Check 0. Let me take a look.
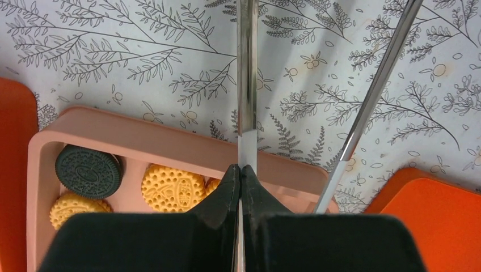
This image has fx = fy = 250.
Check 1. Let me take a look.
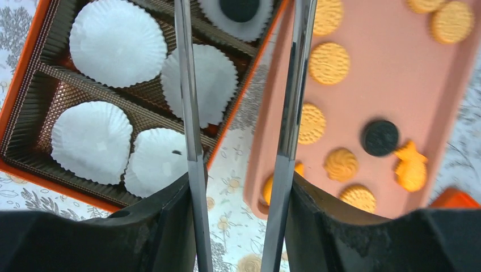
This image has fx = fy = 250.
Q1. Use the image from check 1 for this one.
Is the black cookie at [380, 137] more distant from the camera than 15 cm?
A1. yes

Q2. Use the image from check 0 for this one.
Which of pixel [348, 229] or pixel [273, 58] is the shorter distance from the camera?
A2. pixel [348, 229]

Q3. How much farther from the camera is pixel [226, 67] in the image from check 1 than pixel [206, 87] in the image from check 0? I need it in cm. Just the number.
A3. 9.4

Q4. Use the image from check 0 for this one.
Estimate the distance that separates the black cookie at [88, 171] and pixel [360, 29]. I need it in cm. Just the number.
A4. 21.5

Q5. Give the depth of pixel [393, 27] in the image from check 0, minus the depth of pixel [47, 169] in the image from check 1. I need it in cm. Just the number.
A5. -9.0

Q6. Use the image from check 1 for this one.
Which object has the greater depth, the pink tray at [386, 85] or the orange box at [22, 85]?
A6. pink tray

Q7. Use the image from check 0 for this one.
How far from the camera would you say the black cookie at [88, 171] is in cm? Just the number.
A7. 17.5

